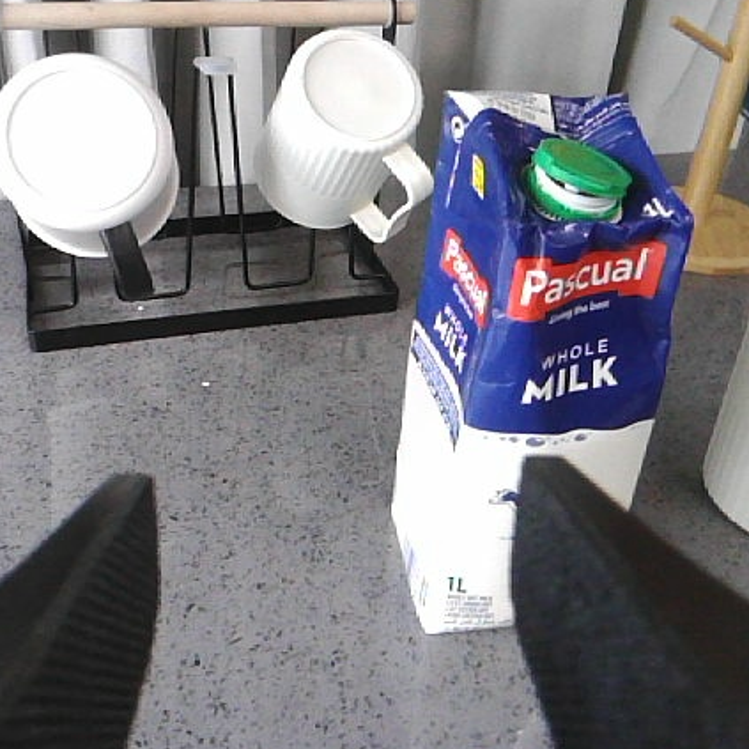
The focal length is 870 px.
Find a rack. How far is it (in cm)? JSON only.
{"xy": [225, 266], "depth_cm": 58.5}
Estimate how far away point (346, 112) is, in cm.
45.6
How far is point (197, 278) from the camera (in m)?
0.572
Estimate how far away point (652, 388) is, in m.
0.294
